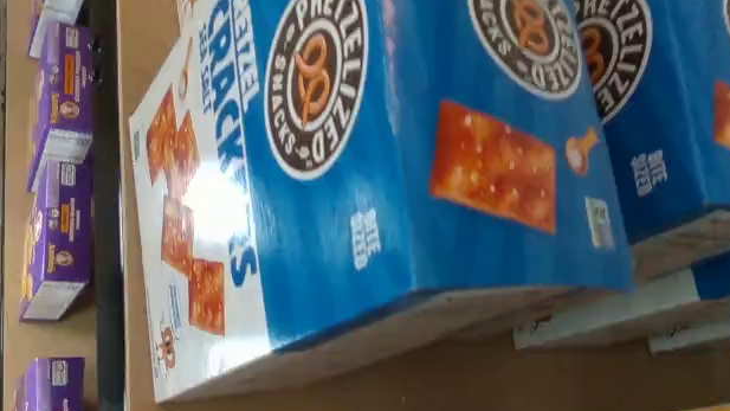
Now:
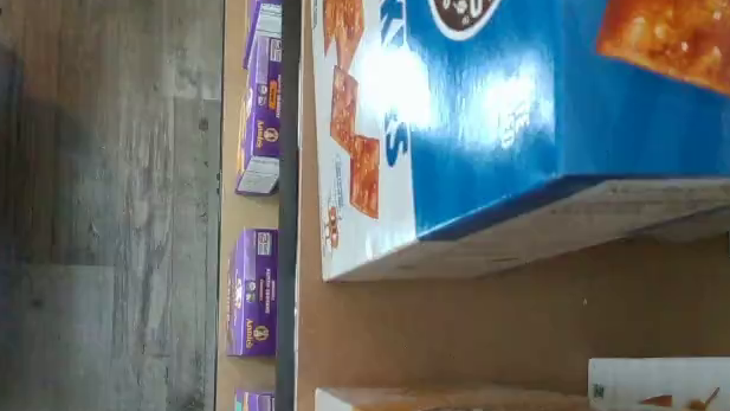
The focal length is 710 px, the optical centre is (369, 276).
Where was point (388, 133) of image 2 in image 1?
[234, 256]
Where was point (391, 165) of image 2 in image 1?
[237, 285]
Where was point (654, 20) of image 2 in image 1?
[469, 169]
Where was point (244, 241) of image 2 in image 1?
[36, 371]
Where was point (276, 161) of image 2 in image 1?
[70, 285]
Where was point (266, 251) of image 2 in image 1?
[63, 381]
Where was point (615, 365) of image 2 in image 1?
out of view
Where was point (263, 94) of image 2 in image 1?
[54, 217]
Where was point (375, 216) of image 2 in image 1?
[221, 333]
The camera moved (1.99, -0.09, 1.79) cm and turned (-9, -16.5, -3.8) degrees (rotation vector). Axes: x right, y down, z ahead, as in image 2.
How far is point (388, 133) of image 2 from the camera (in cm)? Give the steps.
In image 1: (234, 256)
Lens distortion: small
Corrected for the turn = (234, 256) rotated by (9, 16.5, 3.8) degrees = (445, 141)
Disparity in x = 445 - 388 = 57 px
Pixels from centre = 445 - 369 = 76 px
Depth = (focal length * move right - pixels from centre * move ahead) / disparity = (710 * 1.99 - 76 * 1.79) / 57 = (1412.9 - 136.04) / 57 = 1276.86 / 57 = 22.4 cm
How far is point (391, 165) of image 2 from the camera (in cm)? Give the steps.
In image 1: (237, 285)
Lens distortion: small
Corrected for the turn = (237, 285) rotated by (9, 16.5, 3.8) degrees = (447, 171)
Disparity in x = 447 - 391 = 56 px
Pixels from centre = 447 - 369 = 78 px
Depth = (focal length * move right - pixels from centre * move ahead) / disparity = (710 * 1.99 - 78 * 1.79) / 56 = (1412.9 - 139.62) / 56 = 1273.28 / 56 = 22.7 cm
